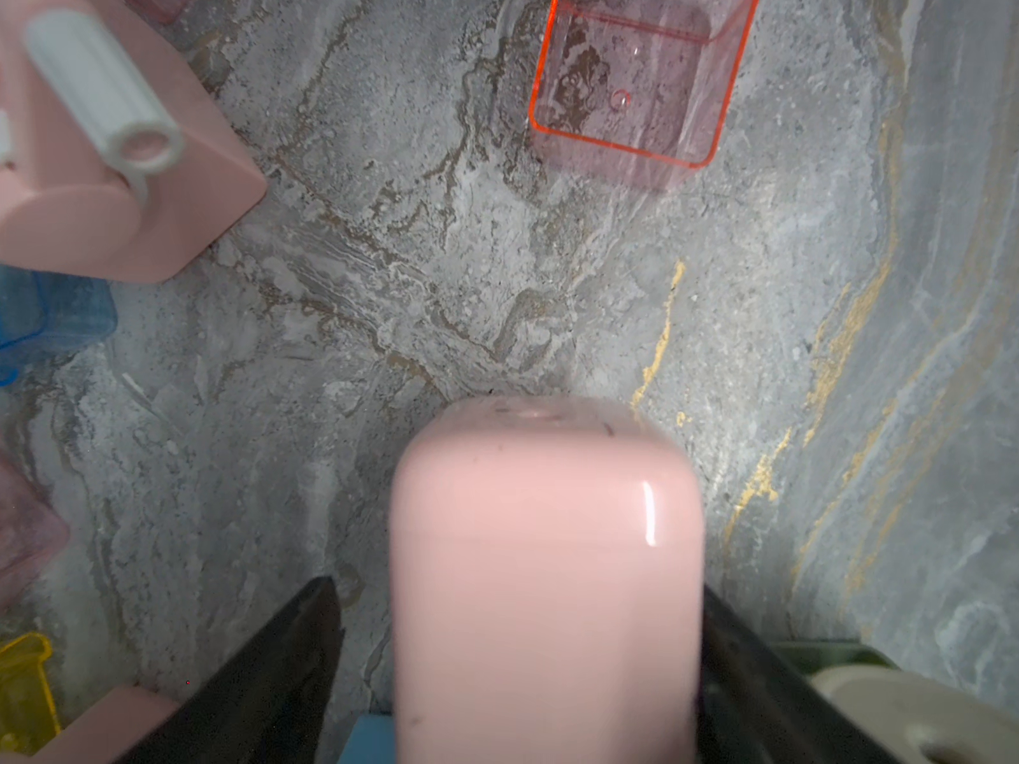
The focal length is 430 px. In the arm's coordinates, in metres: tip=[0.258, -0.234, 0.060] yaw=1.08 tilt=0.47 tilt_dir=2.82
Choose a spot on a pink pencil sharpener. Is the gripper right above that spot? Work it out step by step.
Pink pencil sharpener: at (545, 568)
Spot straight below the gripper: (508, 602)
Offset right in the picture ≈ 0.008 m
Offset up in the picture ≈ 0.020 m
Picture right, in the arm's axes = (cos(yaw), sin(yaw)) = (cos(1.08), sin(1.08)) = (0.471, 0.882)
Picture up, in the arm's axes = (-sin(yaw), cos(yaw)) = (-0.882, 0.471)
Move = offset right * picture right + offset up * picture up = 0.008 * (0.471, 0.882) + 0.020 * (-0.882, 0.471) = (-0.014, 0.016) m
New position = tip + move = (0.258, -0.234) + (-0.014, 0.016) = (0.244, -0.218) m
Distance to move = sqrt((-0.014)^2 + 0.016^2) = 0.021 m
Lined up (within 0.02 m)? 0.021 >= 0.02, so no
